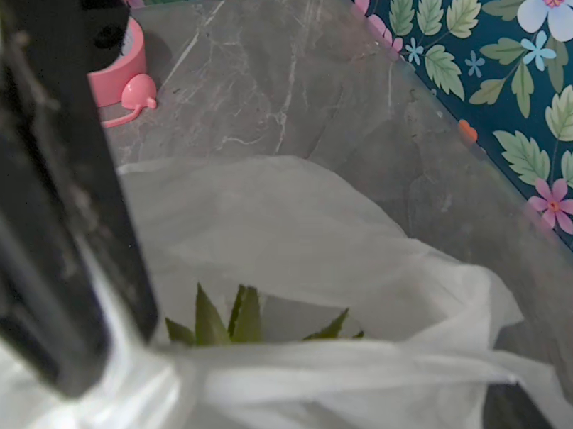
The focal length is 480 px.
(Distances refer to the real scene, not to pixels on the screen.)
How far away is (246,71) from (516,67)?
1.000ft

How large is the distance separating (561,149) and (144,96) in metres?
0.429

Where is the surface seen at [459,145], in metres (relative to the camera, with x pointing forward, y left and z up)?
(0.544, -0.208, 0.077)

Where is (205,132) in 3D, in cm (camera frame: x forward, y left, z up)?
(50.0, 8.0, 8.2)

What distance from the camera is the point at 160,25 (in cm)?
57.4

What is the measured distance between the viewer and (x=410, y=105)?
55.9 cm

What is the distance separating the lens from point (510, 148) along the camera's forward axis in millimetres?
512

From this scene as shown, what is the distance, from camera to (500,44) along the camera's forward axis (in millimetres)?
477

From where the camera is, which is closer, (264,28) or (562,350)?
(562,350)

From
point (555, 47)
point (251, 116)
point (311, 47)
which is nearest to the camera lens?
point (555, 47)

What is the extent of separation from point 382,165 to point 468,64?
159mm

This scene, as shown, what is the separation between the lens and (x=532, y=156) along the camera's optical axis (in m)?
0.489

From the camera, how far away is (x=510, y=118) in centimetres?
49.8

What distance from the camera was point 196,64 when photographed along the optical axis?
55.2 centimetres

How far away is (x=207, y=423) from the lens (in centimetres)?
7.7

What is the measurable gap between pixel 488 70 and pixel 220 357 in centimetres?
51.6
